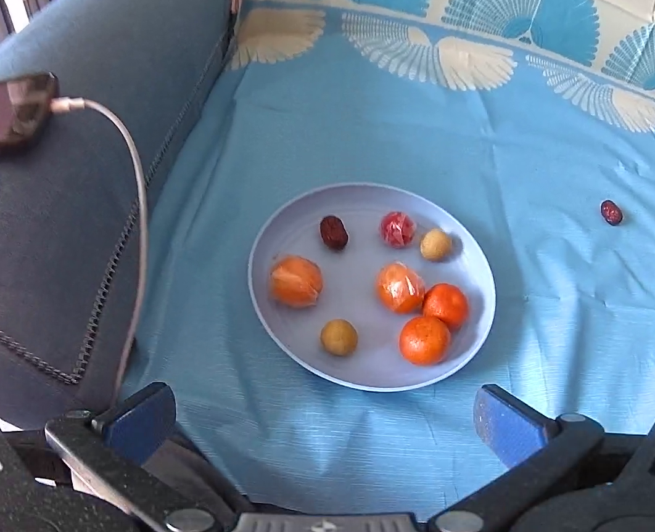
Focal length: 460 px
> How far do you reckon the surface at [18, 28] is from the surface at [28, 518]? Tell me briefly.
Taking depth into account, the surface at [18, 28] and the surface at [28, 518] are 866 mm apart.
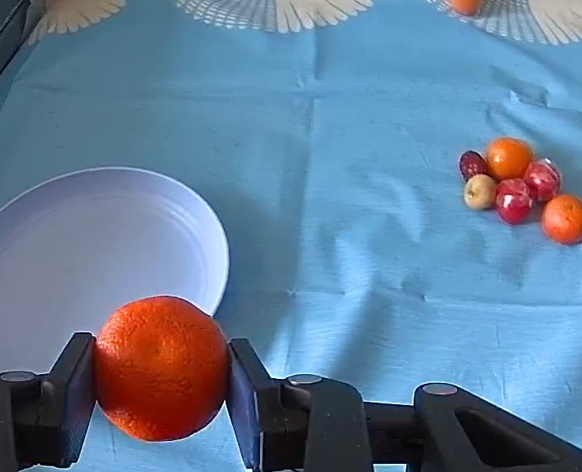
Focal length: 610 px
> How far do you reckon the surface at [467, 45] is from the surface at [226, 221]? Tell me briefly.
Taking depth into account, the surface at [467, 45] and the surface at [226, 221] are 331 mm apart.
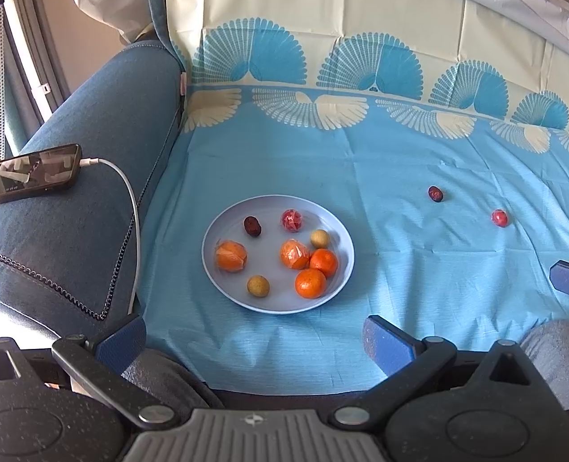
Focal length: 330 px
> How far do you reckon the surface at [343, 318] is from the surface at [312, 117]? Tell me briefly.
Taking depth into account, the surface at [343, 318] and the surface at [312, 117] are 473 mm apart.
